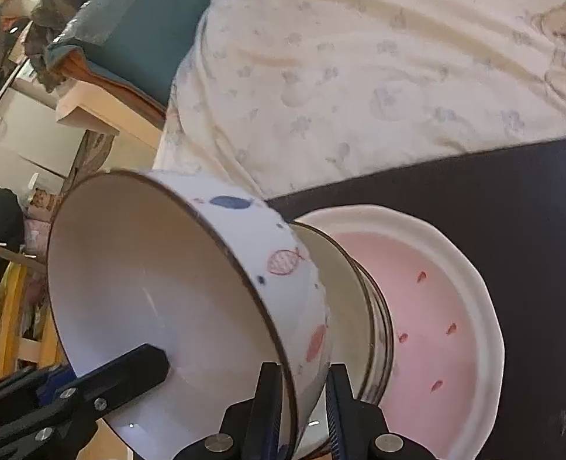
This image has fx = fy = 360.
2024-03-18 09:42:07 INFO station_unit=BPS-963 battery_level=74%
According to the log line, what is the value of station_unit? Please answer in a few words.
The value is BPS-963.

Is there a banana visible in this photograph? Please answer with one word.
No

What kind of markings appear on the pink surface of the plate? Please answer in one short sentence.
The pink surface bears small red marks that are scattered like seeds.

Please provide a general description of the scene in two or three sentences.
A black gripper is at a tilted white bowl that has coloured shapes on its outer side. Behind it are further bowls and a pink plate with a pale rim, on a dark surface. A pale patterned cloth lies at the top of the view, and assorted items are visible at the left.

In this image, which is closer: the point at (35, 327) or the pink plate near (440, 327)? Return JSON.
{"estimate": "pink plate near (440, 327)"}

